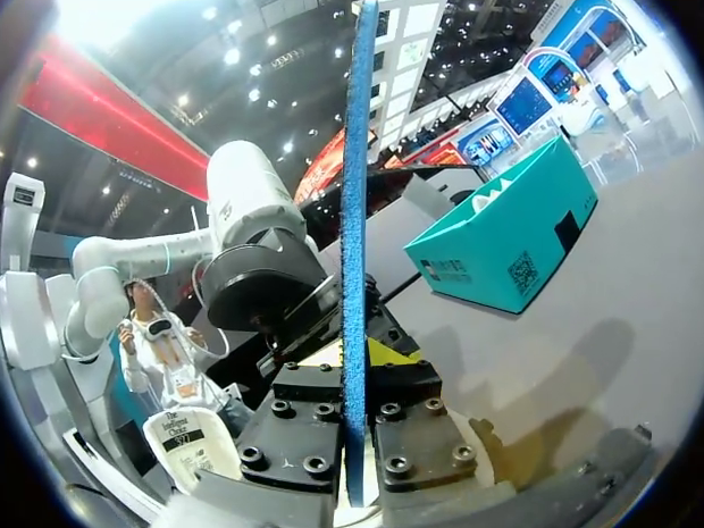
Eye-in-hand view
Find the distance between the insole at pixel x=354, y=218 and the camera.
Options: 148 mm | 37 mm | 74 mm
74 mm
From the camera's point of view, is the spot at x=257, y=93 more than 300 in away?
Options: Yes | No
No
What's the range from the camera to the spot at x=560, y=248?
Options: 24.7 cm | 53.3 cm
24.7 cm
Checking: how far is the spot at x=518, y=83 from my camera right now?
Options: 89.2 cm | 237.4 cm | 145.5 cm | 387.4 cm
387.4 cm
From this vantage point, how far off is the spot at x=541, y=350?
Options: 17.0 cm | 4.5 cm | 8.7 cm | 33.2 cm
17.0 cm
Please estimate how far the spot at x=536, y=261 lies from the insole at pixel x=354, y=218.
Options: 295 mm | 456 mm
295 mm
